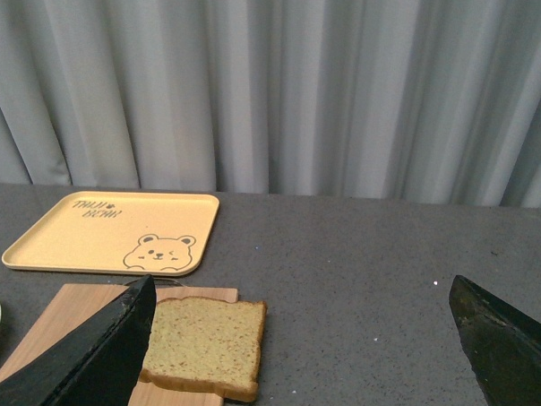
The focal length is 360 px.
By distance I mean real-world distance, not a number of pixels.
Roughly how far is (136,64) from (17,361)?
489mm

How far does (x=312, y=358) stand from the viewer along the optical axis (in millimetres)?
402

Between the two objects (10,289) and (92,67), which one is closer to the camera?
(10,289)

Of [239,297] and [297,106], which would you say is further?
[297,106]

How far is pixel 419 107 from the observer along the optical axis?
26.27 inches

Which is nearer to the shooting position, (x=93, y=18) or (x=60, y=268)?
(x=60, y=268)

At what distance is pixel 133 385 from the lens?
0.086 m

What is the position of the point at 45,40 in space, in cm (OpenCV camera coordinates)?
(-39.4, -28.3, 61.4)

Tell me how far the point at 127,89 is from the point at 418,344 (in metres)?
0.631

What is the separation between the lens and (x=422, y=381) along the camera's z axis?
377mm

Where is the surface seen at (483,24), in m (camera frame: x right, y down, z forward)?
(0.332, -0.278, 0.556)

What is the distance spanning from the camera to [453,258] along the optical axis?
21.97 inches

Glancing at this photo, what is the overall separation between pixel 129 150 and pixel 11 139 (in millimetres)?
248

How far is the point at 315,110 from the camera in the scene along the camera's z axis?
2.135 ft

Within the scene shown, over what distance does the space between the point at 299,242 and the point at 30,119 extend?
0.564 metres

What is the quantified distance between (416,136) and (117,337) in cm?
71.6

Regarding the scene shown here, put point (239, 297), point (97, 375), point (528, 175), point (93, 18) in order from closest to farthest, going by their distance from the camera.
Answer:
point (97, 375)
point (239, 297)
point (93, 18)
point (528, 175)

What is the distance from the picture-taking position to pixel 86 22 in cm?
57.5

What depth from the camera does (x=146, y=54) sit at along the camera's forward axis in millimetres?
610

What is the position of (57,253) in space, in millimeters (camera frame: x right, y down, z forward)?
(-342, 81, 566)

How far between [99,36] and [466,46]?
0.610m

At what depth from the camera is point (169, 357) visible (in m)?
0.372

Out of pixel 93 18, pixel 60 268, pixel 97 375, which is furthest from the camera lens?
pixel 93 18
